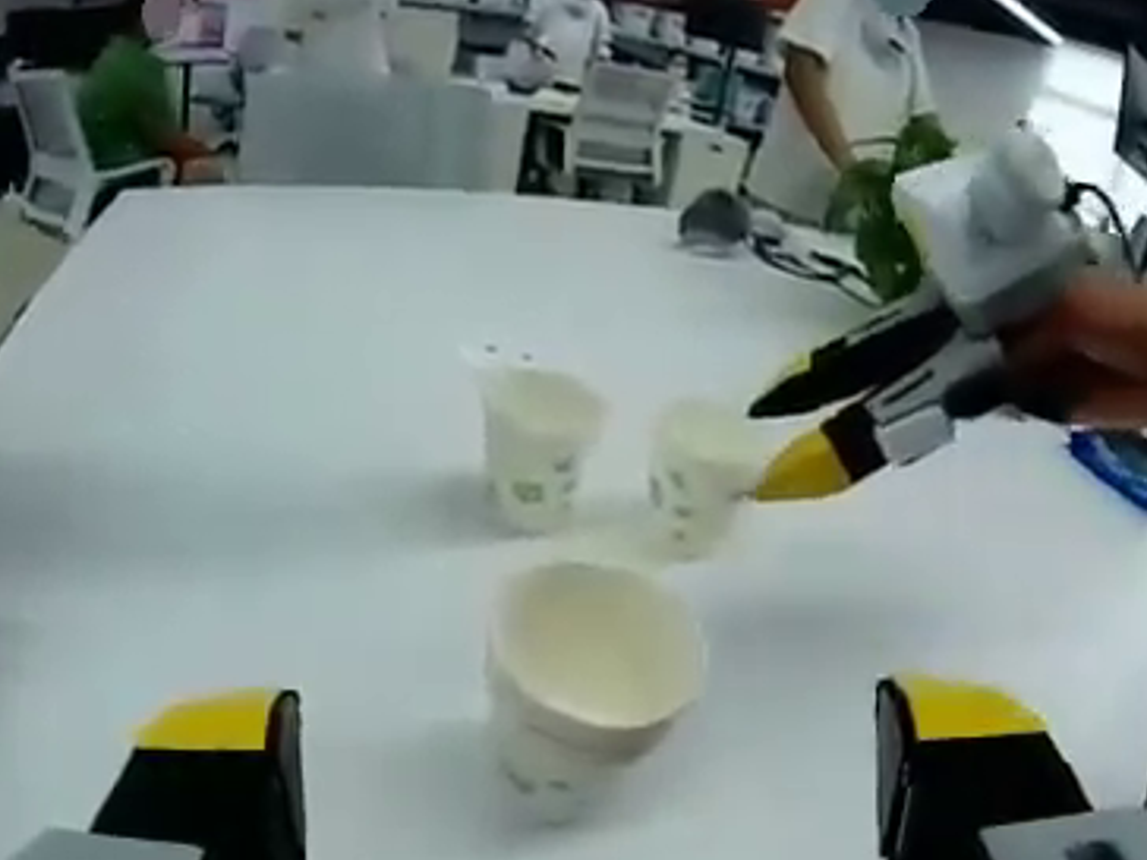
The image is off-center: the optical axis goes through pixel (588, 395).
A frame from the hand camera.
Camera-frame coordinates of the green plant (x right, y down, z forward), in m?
(0.381, -0.251, 0.847)
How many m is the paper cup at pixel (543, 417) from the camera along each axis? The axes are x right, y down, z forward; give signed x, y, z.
(-0.024, 0.016, 0.396)
